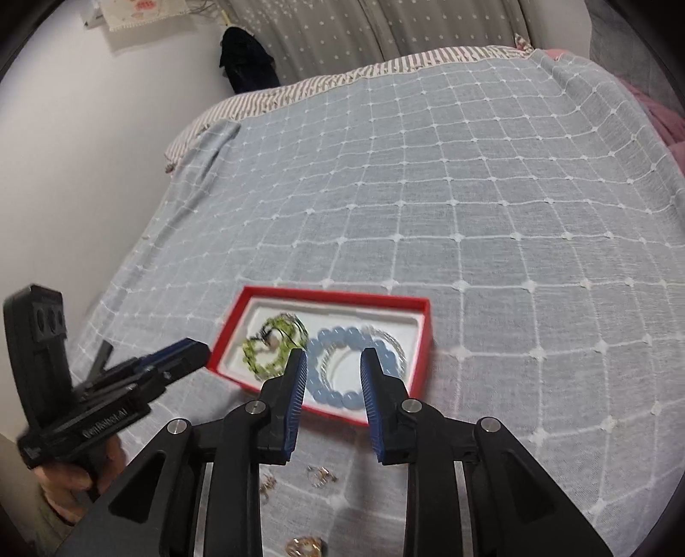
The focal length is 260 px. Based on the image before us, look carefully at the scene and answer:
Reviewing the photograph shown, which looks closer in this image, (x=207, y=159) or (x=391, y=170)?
(x=391, y=170)

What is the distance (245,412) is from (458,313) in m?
0.203

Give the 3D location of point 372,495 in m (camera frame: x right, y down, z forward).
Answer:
(0.028, 0.152, 0.149)

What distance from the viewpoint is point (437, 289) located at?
0.793ft

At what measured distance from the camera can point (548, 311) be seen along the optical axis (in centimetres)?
17.9

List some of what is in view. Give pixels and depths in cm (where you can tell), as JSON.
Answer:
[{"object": "green bead bracelet", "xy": [275, 346]}, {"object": "clear bead bracelet", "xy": [391, 342]}, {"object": "red jewelry box", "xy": [421, 338], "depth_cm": 16.7}, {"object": "grey-blue checked cover", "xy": [470, 193], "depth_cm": 31.5}, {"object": "blue bead bracelet", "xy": [343, 364]}]

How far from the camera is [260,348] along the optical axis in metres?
0.225

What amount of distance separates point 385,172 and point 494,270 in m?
0.274

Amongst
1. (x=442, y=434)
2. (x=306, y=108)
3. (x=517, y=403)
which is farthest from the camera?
(x=306, y=108)

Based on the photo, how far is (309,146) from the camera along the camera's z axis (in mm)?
622

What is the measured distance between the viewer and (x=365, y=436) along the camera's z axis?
18.3 centimetres

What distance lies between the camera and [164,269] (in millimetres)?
512

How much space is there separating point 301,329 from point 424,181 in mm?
298

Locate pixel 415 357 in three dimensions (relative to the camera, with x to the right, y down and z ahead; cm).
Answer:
(5.5, 4.6, 16.9)

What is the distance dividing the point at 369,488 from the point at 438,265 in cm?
21.9

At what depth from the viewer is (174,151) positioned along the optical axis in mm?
812

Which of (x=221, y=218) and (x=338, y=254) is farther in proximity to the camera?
(x=221, y=218)

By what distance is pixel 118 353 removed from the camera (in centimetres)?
38.7
